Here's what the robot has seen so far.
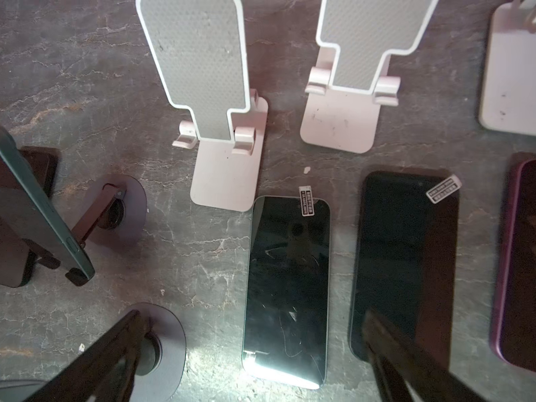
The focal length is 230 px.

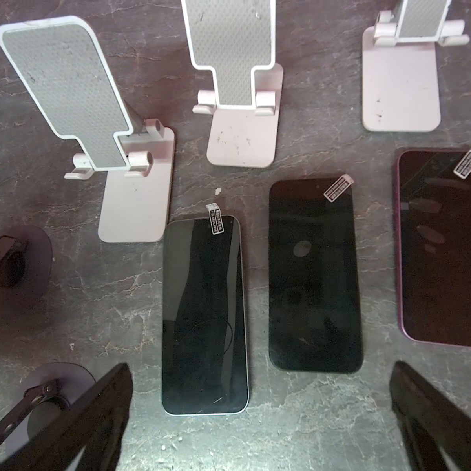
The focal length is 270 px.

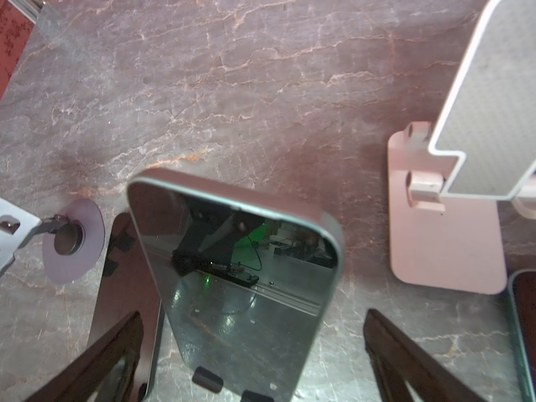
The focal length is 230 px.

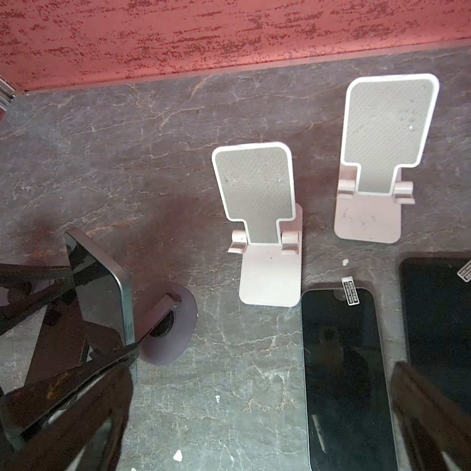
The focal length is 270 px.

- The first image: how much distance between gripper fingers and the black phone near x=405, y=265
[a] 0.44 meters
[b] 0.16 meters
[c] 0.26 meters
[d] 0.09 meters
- [b] 0.16 meters
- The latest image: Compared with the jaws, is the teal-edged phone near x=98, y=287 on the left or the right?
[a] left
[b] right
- [a] left
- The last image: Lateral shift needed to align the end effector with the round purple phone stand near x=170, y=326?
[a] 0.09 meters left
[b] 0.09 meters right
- [a] 0.09 meters left
